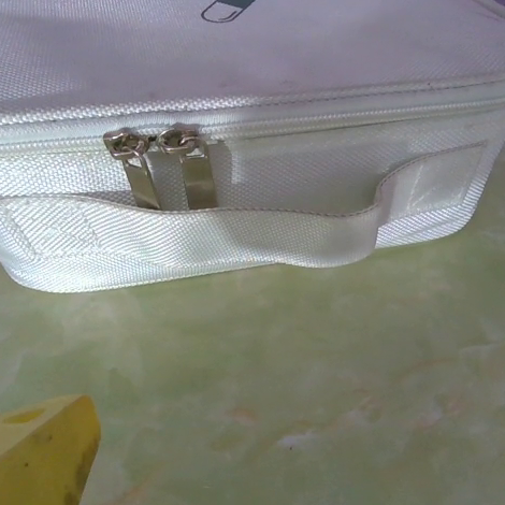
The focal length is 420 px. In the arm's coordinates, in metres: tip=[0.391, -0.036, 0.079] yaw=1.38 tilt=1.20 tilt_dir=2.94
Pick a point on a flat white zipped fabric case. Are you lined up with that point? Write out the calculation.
Flat white zipped fabric case: at (253, 130)
Going straight down, the gripper lands at: (302, 493)
Error right in the image ~ -0.017 m
Error up in the image ~ 0.088 m
Image right, in the arm's axes = (cos(yaw), sin(yaw)) = (cos(1.38), sin(1.38)) = (0.190, 0.982)
Image up, in the arm's axes = (-sin(yaw), cos(yaw)) = (-0.982, 0.190)
Move = error right * image right + error up * image up = -0.017 * (0.190, 0.982) + 0.088 * (-0.982, 0.190) = (-0.090, 0.000) m
New position = tip + move = (0.391, -0.036) + (-0.090, 0.000) = (0.301, -0.036) m
Distance to move = sqrt((-0.090)**2 + 0.000**2) = 0.090 m
Lined up (within 0.02 m)? 0.090 >= 0.02, so no
